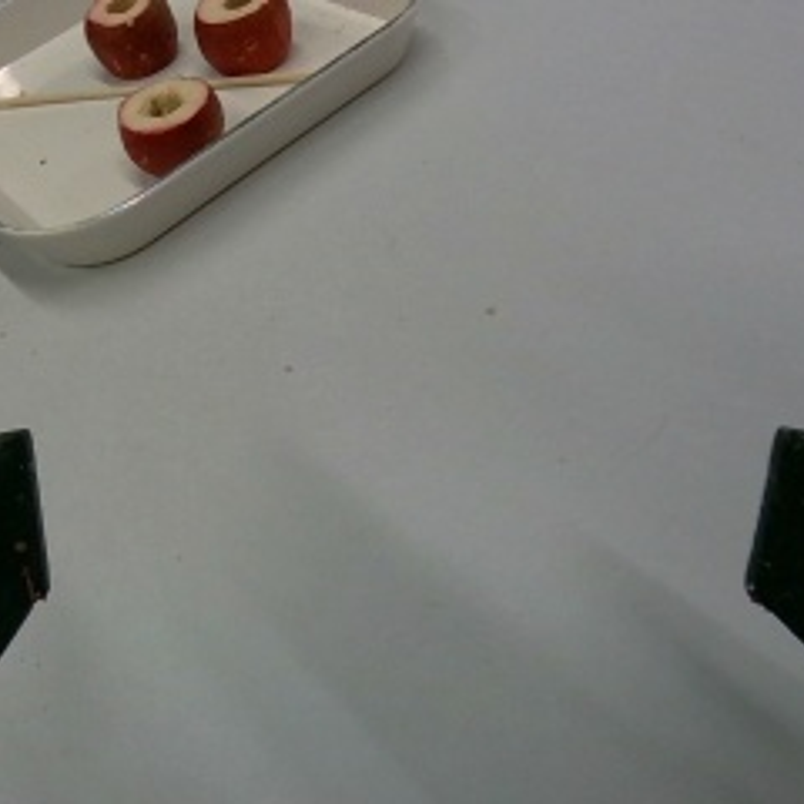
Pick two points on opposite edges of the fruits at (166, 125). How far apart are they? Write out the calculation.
True size ~ 2.9 cm
Opposite edges: (124, 147), (217, 100)
Apparent size = sqrt((217 - 124)**2 + (147 - 100)**2) = 104 px
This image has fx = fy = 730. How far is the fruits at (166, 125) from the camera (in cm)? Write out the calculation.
Distance from the camera = focal length * true size / apparent size = 730 * 2.9 / 104 = 20.4 cm
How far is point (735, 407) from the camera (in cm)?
13.6
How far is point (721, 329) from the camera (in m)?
0.147
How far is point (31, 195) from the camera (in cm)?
22.0
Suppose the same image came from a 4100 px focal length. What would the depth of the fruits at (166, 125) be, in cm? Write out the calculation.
Distance from the camera = focal length * true size / apparent size = 4100 * 2.9 / 104 = 114.3 cm
